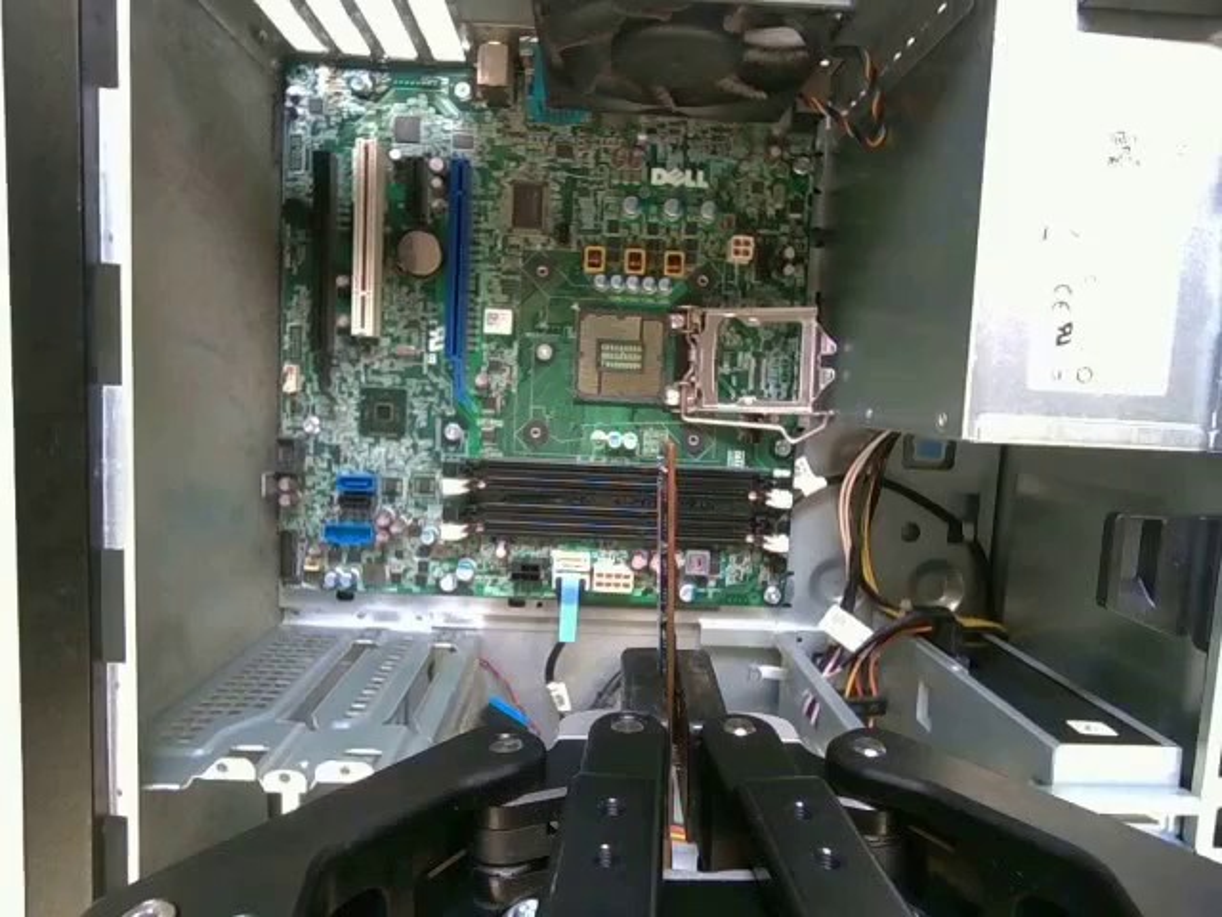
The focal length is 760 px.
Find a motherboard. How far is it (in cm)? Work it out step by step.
Position in the image: (537, 295)
Edge pixels: (283, 320), (815, 332)
Span in pixels = √((815 − 283)² + (332 − 320)²) = 532 px
Physical span ≈ 24.5 cm
Distance from the camera = focal length × physical span ÷ span in pixels = 760 × 24.5 ÷ 532 = 35.0 cm
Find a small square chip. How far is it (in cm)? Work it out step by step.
Position in the image: (527, 191)
Edge pixels: (526, 230), (529, 182)
Span in pixels = √((529 − 526)² + (230 − 182)²) = 48 px
Physical span ≈ 2.2 cm
Distance from the camera = focal length × physical span ÷ span in pixels = 760 × 2.2 ÷ 48 = 34.8 cm
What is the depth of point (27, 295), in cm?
19.4
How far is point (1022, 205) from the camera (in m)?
0.215
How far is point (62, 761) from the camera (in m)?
0.207
